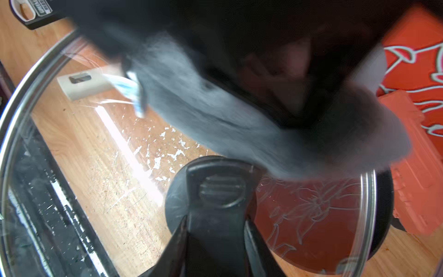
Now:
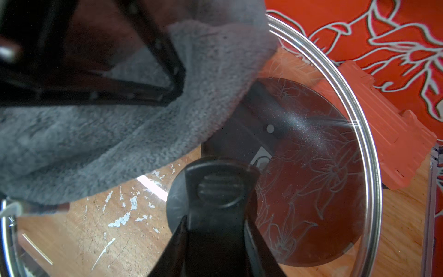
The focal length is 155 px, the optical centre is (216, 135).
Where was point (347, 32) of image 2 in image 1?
[410, 59]
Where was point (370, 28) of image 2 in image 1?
[438, 62]
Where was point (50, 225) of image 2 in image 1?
[85, 159]
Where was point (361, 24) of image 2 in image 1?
[429, 56]
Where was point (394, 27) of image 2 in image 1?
out of view
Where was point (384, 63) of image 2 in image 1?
[440, 103]
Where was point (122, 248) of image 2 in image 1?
[140, 198]
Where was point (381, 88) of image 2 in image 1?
[428, 129]
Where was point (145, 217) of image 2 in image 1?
[164, 178]
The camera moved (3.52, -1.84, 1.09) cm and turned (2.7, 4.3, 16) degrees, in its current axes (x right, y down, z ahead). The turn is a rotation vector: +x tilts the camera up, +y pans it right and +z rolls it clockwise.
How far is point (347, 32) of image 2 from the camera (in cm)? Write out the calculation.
In image 1: (410, 59)
Lens distortion: small, but non-square pixels can throw off triangulation
Depth ~ 42.1 cm
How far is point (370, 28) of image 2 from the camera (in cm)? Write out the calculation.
In image 1: (438, 62)
Lens distortion: small, but non-square pixels can throw off triangulation
Depth ~ 39.1 cm
